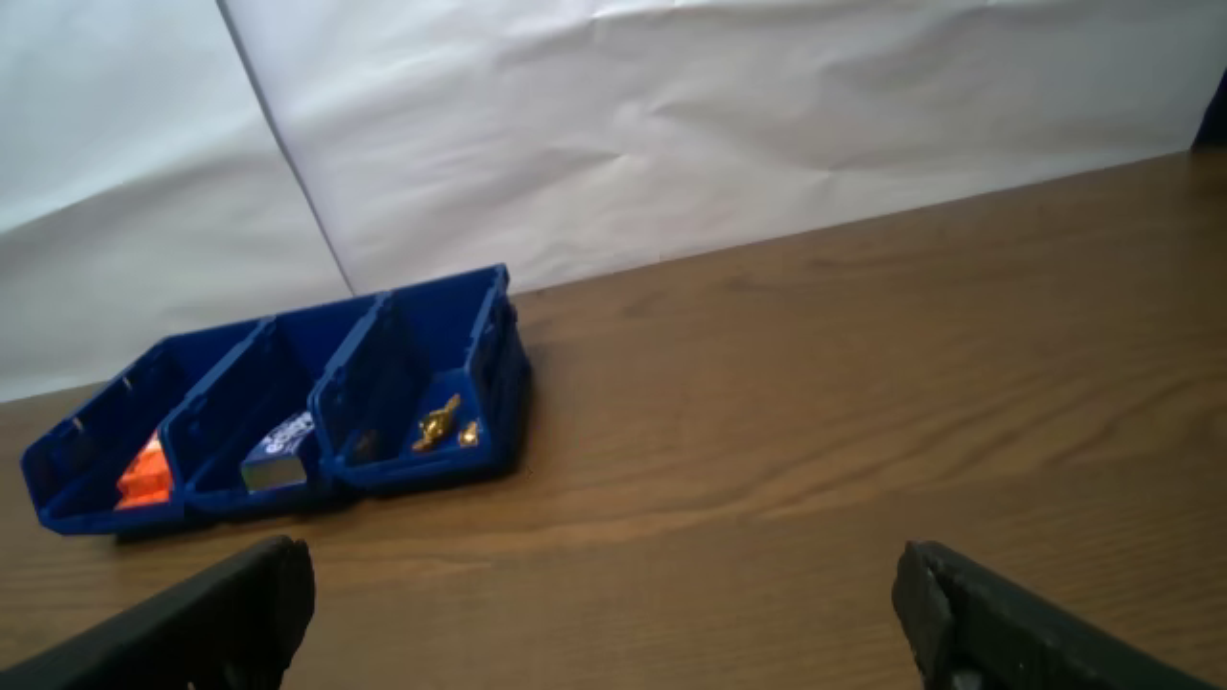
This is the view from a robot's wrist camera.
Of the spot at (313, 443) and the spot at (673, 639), the spot at (673, 639) is lower.
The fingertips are 0.17m off the table.
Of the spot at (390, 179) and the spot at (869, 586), the spot at (869, 586) is lower.
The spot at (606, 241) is 0.04m above the table.
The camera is 0.25m above the table.
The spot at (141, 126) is 0.23m above the table.
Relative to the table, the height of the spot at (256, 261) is 0.09m.
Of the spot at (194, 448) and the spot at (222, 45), the spot at (222, 45) is higher.
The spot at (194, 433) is 0.07m above the table.
